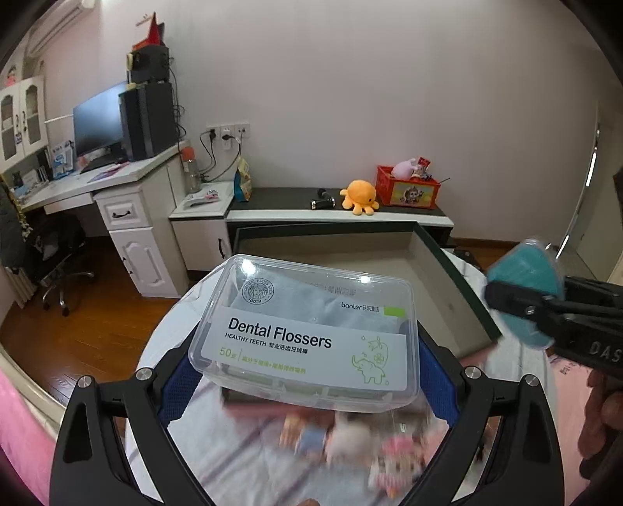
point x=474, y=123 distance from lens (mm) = 1086
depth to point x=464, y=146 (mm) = 1195
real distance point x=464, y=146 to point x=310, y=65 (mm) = 1080
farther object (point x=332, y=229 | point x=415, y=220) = point x=415, y=220
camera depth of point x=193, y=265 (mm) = 1238
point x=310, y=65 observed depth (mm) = 948
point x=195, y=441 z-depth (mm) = 153
